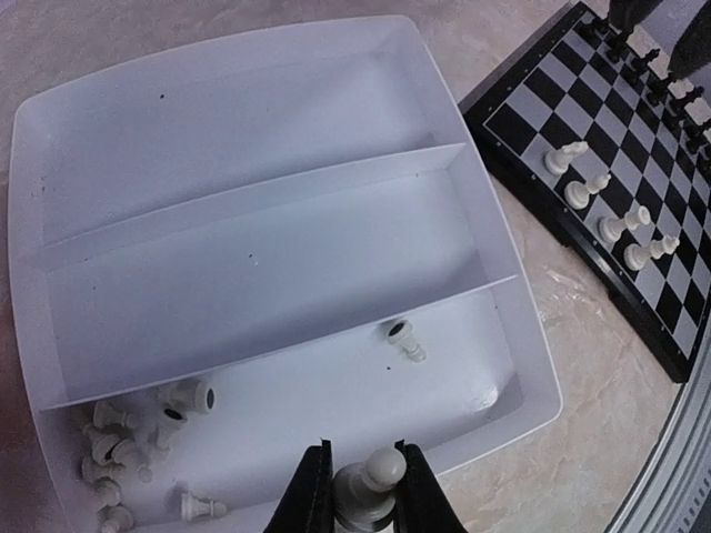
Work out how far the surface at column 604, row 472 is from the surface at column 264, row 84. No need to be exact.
36 cm
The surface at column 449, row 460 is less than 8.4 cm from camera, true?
no
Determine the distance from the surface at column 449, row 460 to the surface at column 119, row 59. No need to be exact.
33 cm
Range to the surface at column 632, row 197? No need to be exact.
25 cm
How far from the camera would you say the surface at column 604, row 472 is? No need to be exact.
22 cm
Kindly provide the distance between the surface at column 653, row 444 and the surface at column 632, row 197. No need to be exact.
20 cm
